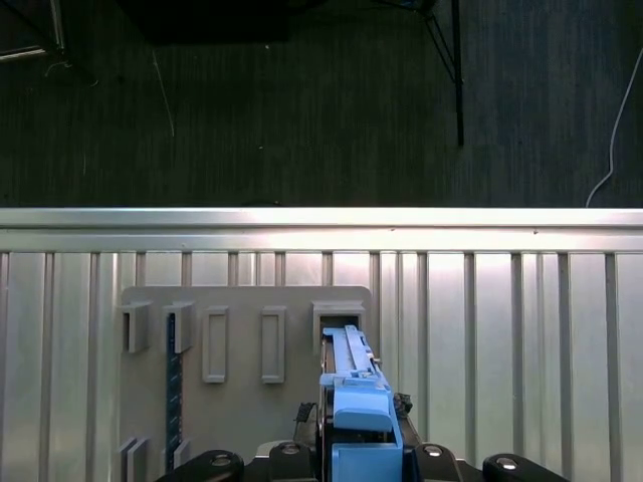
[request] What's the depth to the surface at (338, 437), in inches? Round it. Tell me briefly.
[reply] The distance between the lens and the surface at (338, 437) is 5 inches.
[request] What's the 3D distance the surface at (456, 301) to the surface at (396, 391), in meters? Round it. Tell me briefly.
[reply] As the crow flies, the surface at (456, 301) to the surface at (396, 391) is 0.09 meters.
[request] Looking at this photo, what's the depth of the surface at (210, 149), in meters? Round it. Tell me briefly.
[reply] In this image, the depth of the surface at (210, 149) is roughly 1.13 meters.
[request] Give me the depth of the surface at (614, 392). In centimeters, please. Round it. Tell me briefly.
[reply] The surface at (614, 392) is at a depth of 33 centimeters.
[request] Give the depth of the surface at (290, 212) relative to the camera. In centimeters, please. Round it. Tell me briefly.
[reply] The surface at (290, 212) lies at roughly 33 centimeters from the camera.
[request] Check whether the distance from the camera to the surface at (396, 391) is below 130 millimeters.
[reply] no
